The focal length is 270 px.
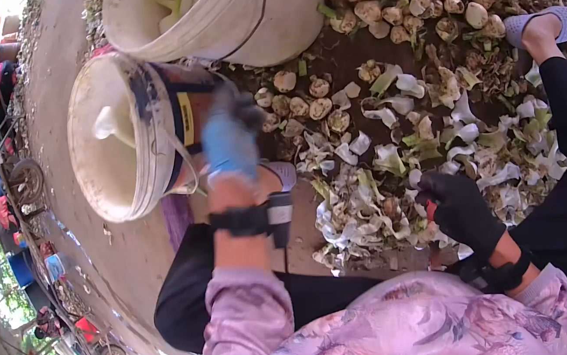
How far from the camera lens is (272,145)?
649 mm

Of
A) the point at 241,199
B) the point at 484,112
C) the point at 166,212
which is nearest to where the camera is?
the point at 241,199

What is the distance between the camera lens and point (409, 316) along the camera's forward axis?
221mm

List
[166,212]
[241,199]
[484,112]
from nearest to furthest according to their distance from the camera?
[241,199] → [484,112] → [166,212]

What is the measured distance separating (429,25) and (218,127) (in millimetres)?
470

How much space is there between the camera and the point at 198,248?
1.393 ft

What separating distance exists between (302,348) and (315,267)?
0.522 meters

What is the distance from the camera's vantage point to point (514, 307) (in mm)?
176

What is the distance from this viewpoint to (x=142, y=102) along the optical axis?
1.138 ft

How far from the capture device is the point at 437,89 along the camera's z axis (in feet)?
1.498

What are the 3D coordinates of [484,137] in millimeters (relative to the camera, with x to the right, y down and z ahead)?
(423, -87, 447)

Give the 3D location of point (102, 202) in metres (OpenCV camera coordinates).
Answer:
(-0.393, 0.052, 0.475)

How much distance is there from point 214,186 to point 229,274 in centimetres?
10.4

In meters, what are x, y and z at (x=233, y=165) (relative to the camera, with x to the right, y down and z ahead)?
(-0.059, -0.014, 0.313)

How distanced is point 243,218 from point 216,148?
9.0 centimetres

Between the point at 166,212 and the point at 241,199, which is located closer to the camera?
the point at 241,199

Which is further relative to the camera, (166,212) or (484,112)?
(166,212)

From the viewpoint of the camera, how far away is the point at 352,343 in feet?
0.653

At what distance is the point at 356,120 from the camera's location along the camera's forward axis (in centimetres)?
56.2

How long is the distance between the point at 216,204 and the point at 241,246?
0.058 m

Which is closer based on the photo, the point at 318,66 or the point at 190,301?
the point at 190,301

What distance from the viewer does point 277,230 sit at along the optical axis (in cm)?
32.6

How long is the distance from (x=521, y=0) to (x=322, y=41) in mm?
491
